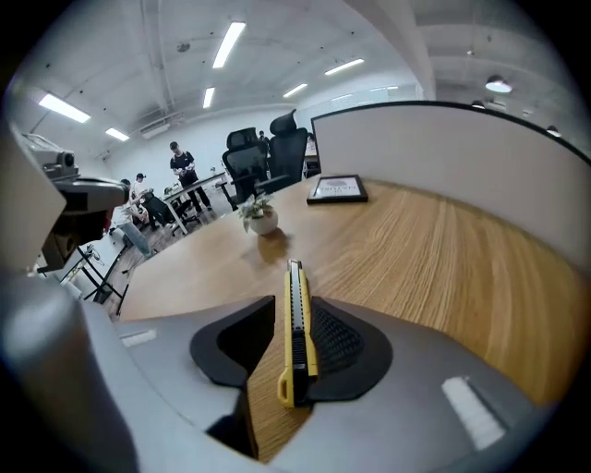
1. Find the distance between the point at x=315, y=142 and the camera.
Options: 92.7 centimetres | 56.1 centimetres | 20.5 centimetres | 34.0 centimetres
56.1 centimetres
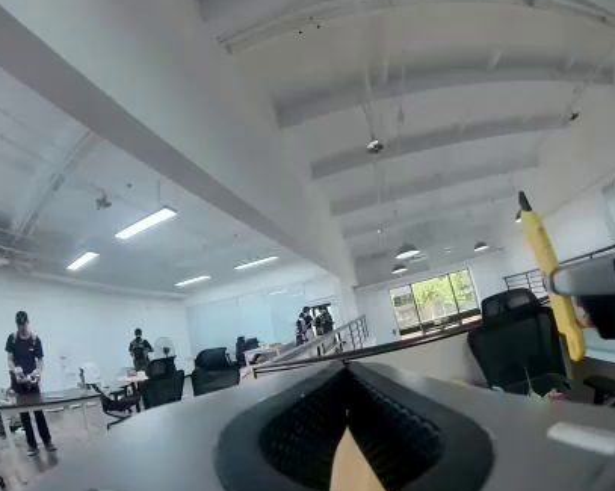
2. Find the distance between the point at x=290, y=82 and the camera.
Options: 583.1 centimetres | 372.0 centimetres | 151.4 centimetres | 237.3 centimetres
237.3 centimetres
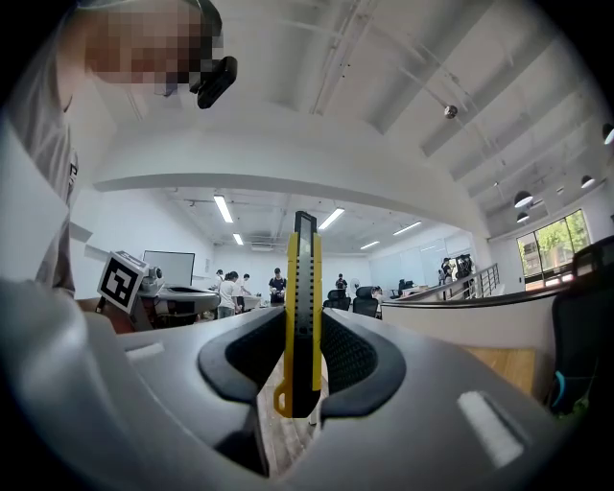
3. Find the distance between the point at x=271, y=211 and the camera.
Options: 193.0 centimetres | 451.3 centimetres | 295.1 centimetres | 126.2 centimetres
451.3 centimetres
